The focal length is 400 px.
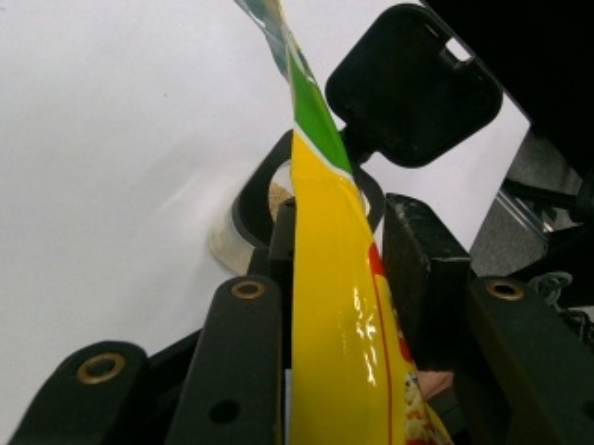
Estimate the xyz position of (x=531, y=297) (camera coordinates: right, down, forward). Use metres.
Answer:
(0.042, 0.013, 0.070)

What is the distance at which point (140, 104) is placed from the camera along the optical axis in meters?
0.277

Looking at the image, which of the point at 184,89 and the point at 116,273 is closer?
the point at 116,273

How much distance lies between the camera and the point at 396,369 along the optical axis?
77 mm

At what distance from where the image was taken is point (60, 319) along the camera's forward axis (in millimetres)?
228

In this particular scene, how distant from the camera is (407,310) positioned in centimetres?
8.5

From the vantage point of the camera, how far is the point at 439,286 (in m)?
0.078

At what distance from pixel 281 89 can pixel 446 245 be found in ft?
0.892

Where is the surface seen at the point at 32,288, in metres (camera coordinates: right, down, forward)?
(-0.147, 0.037, 0.227)

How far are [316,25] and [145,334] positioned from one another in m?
0.288

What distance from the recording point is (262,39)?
33.0 centimetres

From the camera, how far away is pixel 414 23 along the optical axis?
0.177 metres

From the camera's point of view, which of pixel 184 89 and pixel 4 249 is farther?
pixel 184 89

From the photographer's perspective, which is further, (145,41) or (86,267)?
(145,41)

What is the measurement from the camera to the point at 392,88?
0.201 metres

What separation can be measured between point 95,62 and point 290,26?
0.160 metres

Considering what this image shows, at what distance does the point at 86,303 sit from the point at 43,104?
4.95 inches
